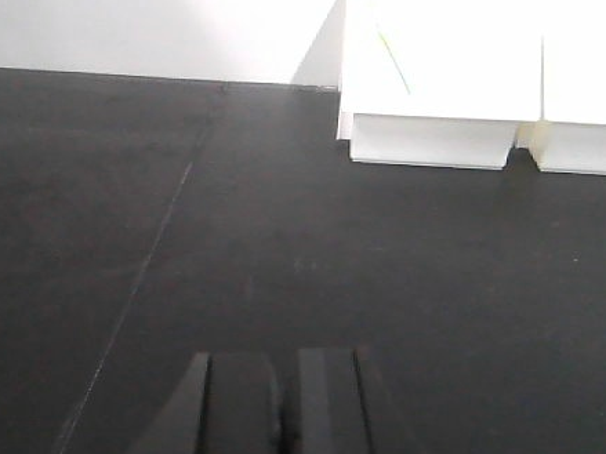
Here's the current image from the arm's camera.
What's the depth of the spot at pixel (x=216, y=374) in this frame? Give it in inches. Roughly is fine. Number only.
4

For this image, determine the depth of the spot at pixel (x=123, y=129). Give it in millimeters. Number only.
634

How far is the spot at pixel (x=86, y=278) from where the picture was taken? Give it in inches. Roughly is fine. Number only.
17

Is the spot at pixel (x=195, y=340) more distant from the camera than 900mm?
no

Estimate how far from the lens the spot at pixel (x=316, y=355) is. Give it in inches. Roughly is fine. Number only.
4

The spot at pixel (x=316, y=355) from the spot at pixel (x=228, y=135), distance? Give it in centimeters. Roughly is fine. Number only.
54

